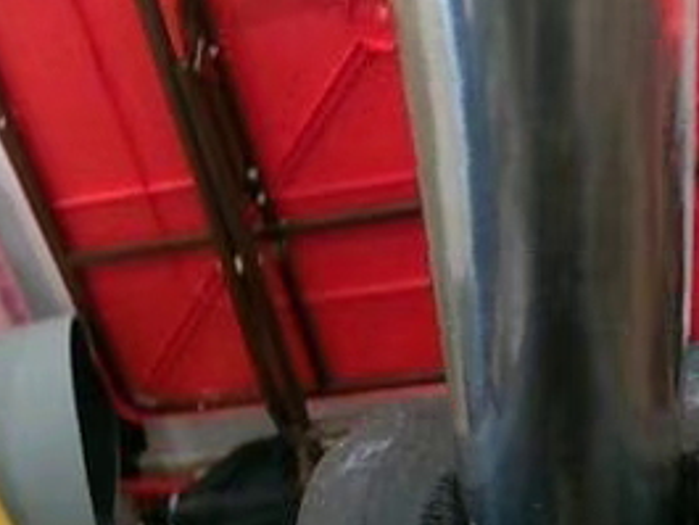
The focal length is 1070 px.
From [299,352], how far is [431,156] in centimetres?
116.4

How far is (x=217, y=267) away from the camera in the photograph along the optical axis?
1211 mm

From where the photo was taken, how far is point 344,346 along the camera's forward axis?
4.042 feet

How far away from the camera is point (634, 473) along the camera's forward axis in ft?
0.227

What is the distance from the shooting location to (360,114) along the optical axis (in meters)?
1.090

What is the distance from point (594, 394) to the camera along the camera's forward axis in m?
0.066

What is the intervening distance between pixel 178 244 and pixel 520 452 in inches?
45.41

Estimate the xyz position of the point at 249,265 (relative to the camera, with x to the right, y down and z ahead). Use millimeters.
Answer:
(-101, 1, 1130)

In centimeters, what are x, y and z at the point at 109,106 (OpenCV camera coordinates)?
(-24.9, -16.5, 114.4)

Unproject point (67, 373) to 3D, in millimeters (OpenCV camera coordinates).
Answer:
(-291, 113, 1164)

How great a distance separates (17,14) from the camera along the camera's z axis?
111.2 cm

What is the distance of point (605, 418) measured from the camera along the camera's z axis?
67 mm

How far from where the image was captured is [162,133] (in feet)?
3.757

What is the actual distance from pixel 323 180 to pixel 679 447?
1067mm

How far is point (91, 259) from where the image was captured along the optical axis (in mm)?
1234
